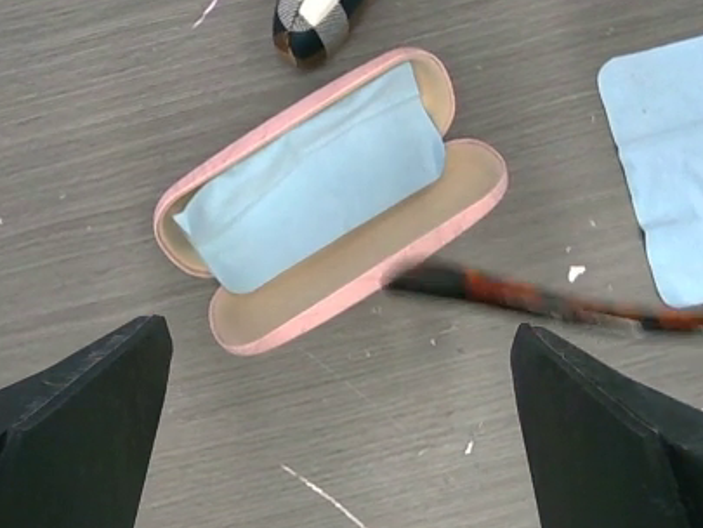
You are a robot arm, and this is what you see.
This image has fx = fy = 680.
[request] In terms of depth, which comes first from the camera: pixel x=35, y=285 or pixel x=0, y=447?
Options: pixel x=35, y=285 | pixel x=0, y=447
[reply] pixel x=0, y=447
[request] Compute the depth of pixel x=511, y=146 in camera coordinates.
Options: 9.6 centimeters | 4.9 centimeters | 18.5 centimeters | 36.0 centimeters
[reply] 36.0 centimeters
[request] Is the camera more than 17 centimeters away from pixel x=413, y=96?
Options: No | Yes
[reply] Yes
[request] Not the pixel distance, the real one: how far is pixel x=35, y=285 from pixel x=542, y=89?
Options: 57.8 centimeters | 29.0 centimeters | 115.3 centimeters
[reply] 29.0 centimeters
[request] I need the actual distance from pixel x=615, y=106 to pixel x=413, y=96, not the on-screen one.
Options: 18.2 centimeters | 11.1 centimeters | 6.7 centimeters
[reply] 11.1 centimeters
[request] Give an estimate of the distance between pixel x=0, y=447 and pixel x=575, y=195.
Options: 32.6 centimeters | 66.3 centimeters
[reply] 32.6 centimeters
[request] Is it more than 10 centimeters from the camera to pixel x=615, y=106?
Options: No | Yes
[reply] Yes
